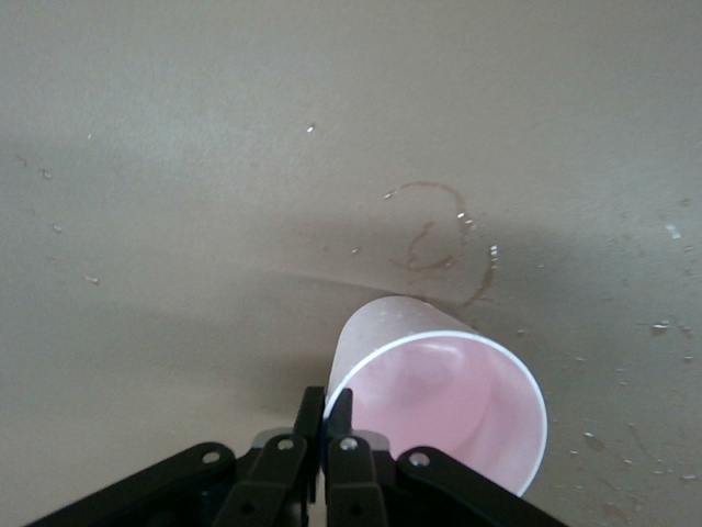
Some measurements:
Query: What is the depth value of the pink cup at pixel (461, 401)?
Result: 7.4 in
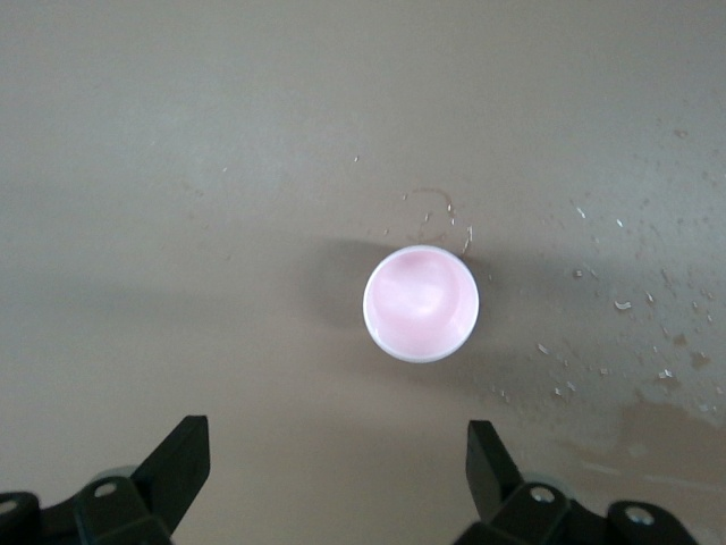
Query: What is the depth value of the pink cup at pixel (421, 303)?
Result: 13.3 in
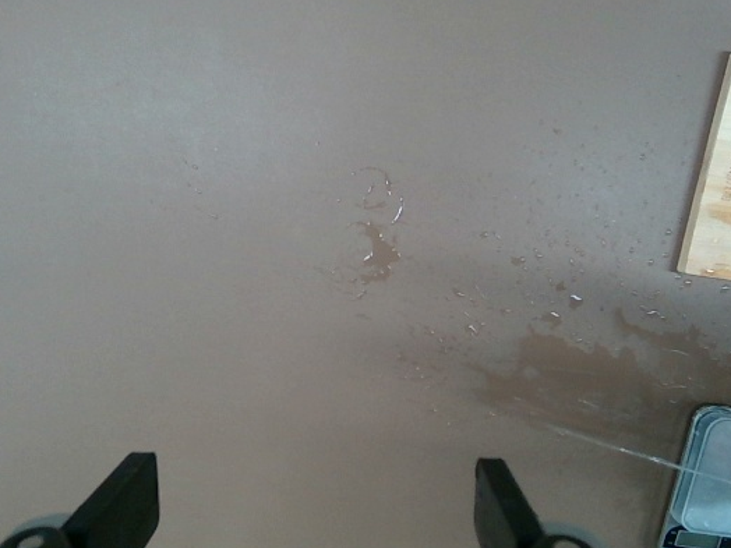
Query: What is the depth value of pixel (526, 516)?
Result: 4.6 in
